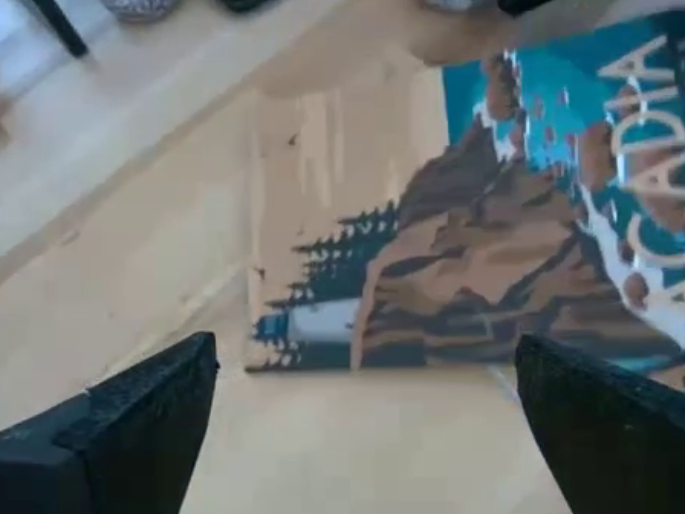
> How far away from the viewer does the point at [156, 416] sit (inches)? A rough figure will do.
Roughly 3 inches.
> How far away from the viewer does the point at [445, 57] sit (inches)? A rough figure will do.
Roughly 12 inches.
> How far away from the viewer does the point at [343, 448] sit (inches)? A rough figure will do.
Roughly 9 inches.
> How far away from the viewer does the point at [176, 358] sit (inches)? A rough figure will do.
Roughly 3 inches.
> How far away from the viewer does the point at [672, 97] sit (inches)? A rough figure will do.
Roughly 9 inches.
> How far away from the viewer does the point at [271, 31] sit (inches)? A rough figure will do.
Roughly 13 inches.
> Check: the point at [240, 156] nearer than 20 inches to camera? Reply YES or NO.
YES.
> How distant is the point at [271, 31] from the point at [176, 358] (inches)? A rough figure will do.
Roughly 12 inches.
